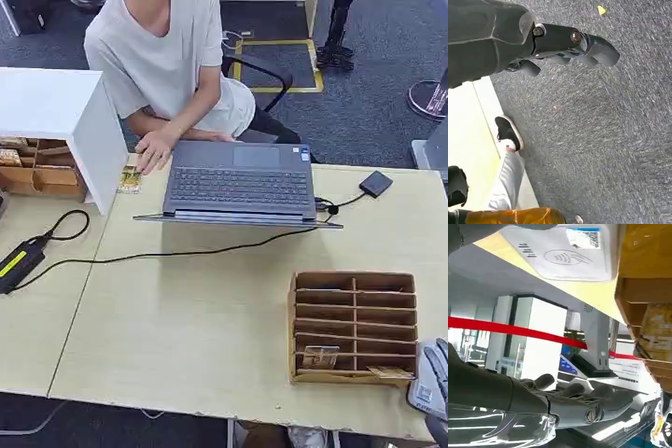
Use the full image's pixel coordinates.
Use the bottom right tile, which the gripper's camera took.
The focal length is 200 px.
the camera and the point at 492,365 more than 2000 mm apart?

Yes.

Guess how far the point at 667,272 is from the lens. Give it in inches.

Roughly 4.6 in from the viewpoint.

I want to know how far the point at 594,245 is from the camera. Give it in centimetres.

It's about 14.3 cm away.

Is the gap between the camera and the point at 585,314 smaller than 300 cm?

Yes.

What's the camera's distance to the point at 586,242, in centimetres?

The depth is 14.0 cm.

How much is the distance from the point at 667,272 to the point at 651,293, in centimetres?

1.5 cm or so.

